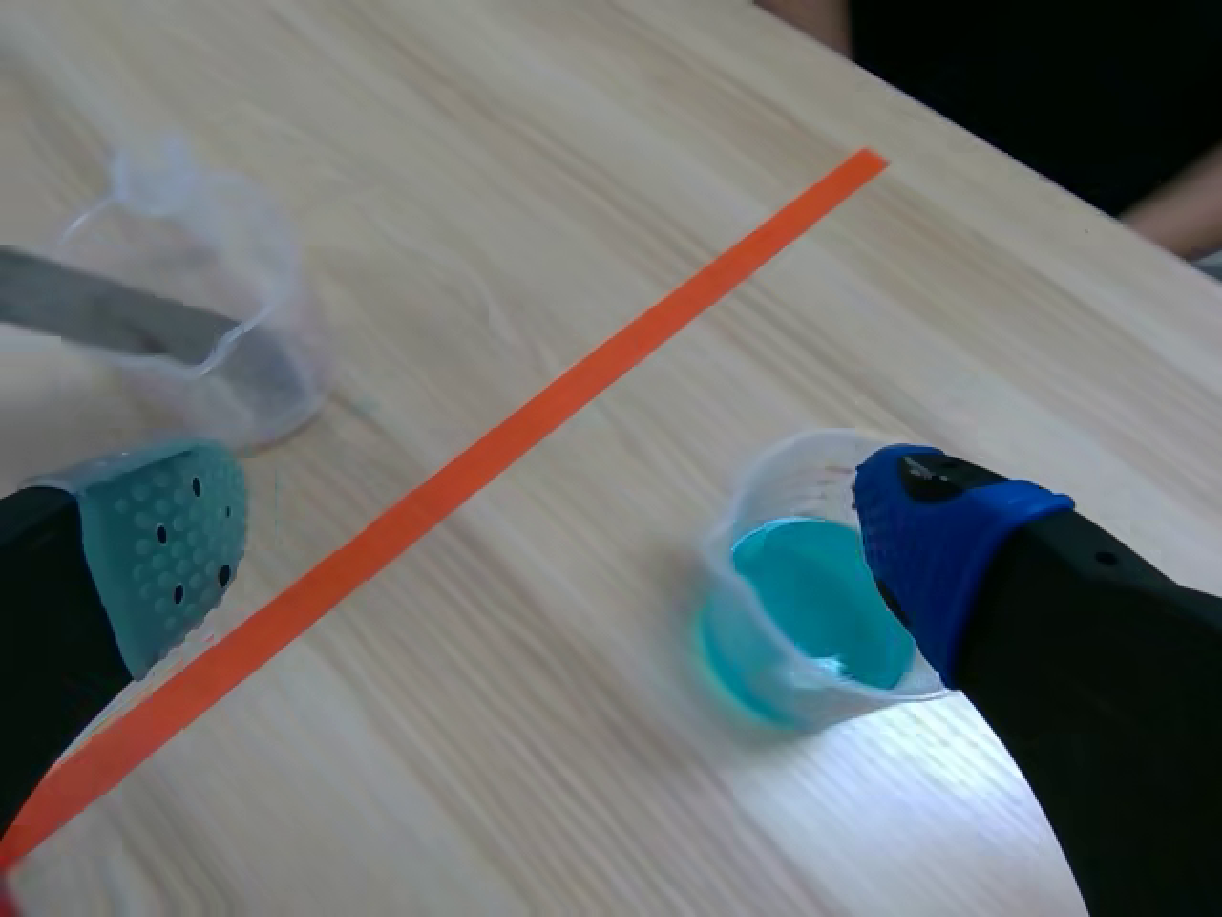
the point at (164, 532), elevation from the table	0.217 m
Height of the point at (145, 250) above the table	0.058 m
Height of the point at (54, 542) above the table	0.231 m
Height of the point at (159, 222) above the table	0.069 m
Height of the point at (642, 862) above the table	0.000 m
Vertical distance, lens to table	0.309 m
